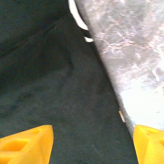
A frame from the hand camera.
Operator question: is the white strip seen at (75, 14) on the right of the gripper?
nope
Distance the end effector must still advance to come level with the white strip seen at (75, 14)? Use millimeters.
Approx. 58 mm.
